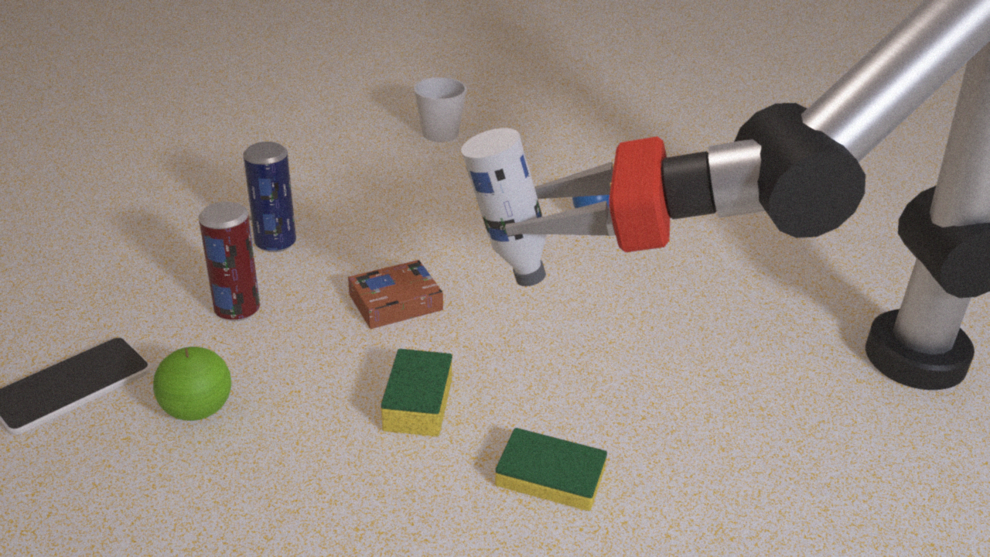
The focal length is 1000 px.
**The bottle at (506, 199) vs the can at (270, 196): is the first one nearer the camera?**
yes

**what depth is the box at (395, 294) at
A rough figure will do. Don't use digits.**
one hundred sixteen centimetres

**Estimate depth: the phone at (69, 384). A rough figure will do. Don't use digits.**
one hundred five centimetres

**Say whether the surface at (235, 246) is located less than 74 centimetres from the camera that shot this.**
no

**does the camera sit more than 400 centimetres from the surface at (49, 113)**
no

**depth from camera for the surface at (438, 373)
A rough figure will do. Don't use digits.**
one hundred four centimetres

